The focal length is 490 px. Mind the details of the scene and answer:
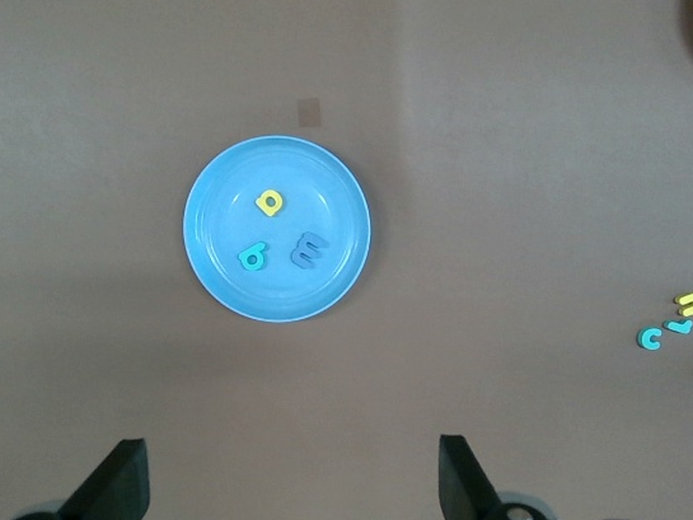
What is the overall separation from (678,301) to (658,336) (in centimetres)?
4.4

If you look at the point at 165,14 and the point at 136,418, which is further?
the point at 136,418

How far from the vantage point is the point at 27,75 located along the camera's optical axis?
0.512 metres

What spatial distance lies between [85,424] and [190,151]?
0.342 metres

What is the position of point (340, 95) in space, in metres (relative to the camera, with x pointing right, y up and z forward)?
(-0.007, 0.175, 0.526)

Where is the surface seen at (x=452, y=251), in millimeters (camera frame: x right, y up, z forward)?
(116, 10, 552)

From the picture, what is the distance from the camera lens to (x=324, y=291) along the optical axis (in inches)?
21.35

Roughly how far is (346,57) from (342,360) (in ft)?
1.088

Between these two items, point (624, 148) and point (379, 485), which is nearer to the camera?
point (624, 148)

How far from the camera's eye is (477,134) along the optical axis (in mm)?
536

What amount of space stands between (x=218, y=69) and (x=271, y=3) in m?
0.088

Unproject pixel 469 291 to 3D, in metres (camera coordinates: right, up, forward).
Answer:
(0.138, -0.036, 0.558)

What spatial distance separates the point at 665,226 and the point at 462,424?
12.45 inches

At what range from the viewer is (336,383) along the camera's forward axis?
56.7cm

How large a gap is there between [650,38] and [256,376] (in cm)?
56.3

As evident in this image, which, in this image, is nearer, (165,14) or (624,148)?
(165,14)

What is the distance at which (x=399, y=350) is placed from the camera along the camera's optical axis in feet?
1.852

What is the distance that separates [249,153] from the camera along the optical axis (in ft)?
1.696

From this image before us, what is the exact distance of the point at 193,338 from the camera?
1.823 feet

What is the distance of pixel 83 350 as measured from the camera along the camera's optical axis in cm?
55.4

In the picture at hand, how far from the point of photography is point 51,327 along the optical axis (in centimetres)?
54.9
